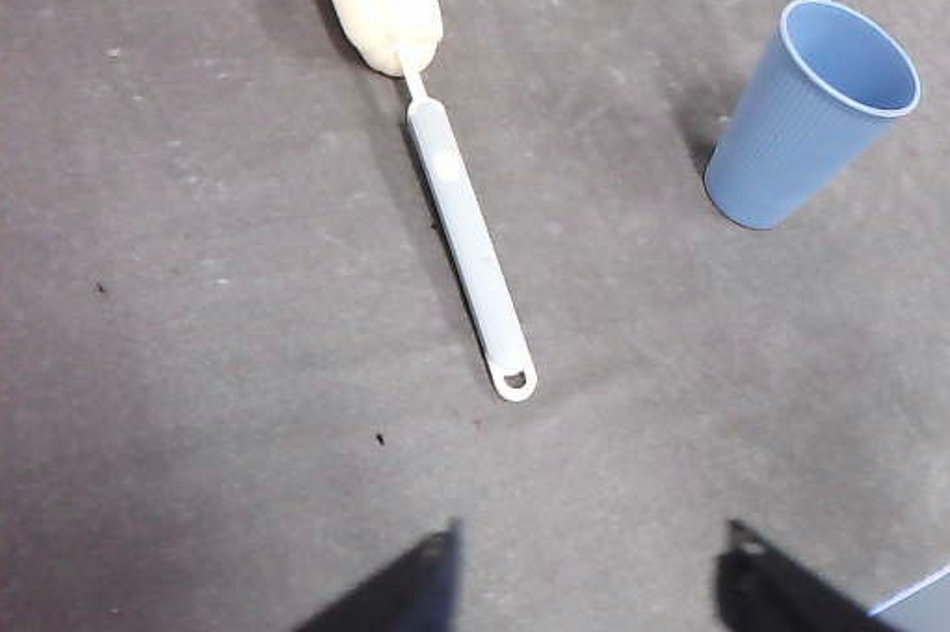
Operator: How far does the blue cup sit from the gripper fingertips?
Robot: approx 35.2cm
Operator: Is the grey brush handle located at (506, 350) inside 60cm of the manipulator's finger tips?
Robot: yes
